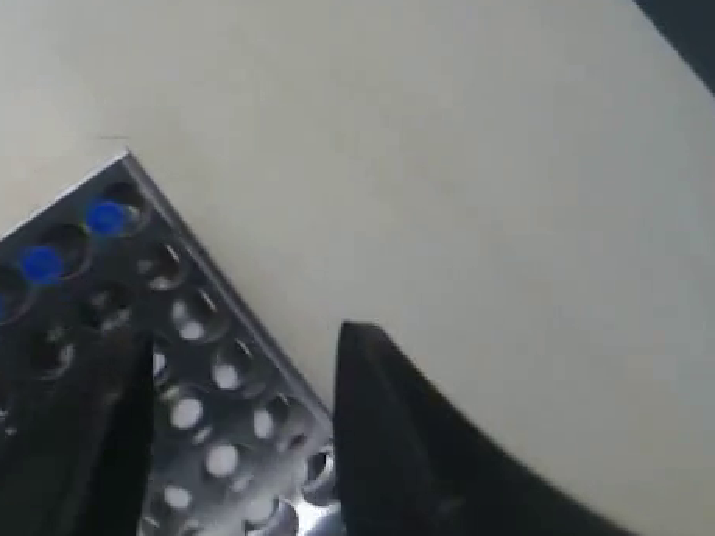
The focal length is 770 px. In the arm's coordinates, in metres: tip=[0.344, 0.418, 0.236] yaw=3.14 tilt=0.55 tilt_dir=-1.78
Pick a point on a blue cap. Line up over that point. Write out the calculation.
Blue cap: at (41, 260)
Where the gripper would land: (181, 340)
Error right in the picture: about -0.048 m
Error up in the picture: about 0.026 m
Picture right, in the arm's axes = (cos(yaw), sin(yaw)) = (cos(3.14), sin(3.14)) = (-1.000, 0.002)
Picture up, in the arm's axes = (-sin(yaw), cos(yaw)) = (-0.002, -1.000)
Move = error right * picture right + error up * picture up = -0.048 * (-1.000, 0.002) + 0.026 * (-0.002, -1.000) = (0.048, -0.026) m
Goal = tip + move = (0.344, 0.418) + (0.048, -0.026) = (0.392, 0.392) m
Distance to move = sqrt(0.048^2 + (-0.026)^2) = 0.055 m
Lined up before the move (within 0.02 m)? 0.055 >= 0.02, so no
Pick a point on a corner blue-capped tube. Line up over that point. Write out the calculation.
Corner blue-capped tube: at (106, 220)
Where the gripper would land: (181, 340)
Error right in the picture: about -0.028 m
Error up in the picture: about 0.040 m
Picture right, in the arm's axes = (cos(yaw), sin(yaw)) = (cos(3.14), sin(3.14)) = (-1.000, 0.002)
Picture up, in the arm's axes = (-sin(yaw), cos(yaw)) = (-0.002, -1.000)
Move = error right * picture right + error up * picture up = -0.028 * (-1.000, 0.002) + 0.040 * (-0.002, -1.000) = (0.028, -0.040) m
Goal = tip + move = (0.344, 0.418) + (0.028, -0.040) = (0.372, 0.378) m
Distance to move = sqrt(0.028^2 + (-0.040)^2) = 0.049 m
Lined up before the move (within 0.02 m)? 0.049 >= 0.02, so no
